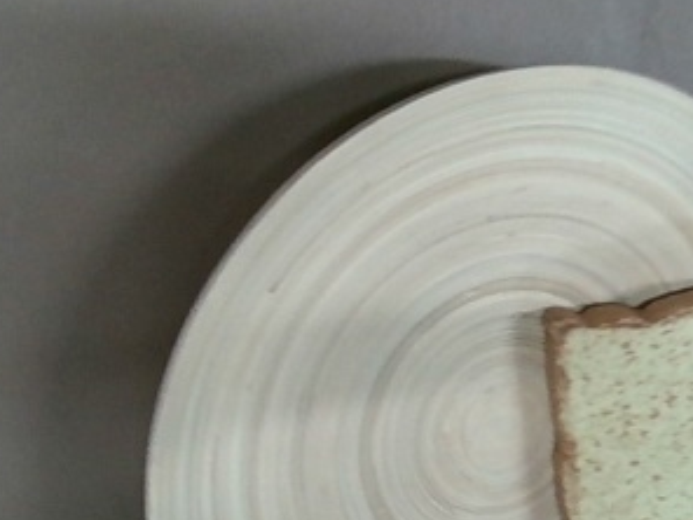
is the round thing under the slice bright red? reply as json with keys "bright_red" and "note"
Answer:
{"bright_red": false, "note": "it's a pale, whitish colour with ring patterns"}
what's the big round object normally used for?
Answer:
holding or serving food
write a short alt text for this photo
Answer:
slice of bread on a round plate
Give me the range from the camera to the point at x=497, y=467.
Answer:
386 millimetres
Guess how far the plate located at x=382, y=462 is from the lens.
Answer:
364 millimetres
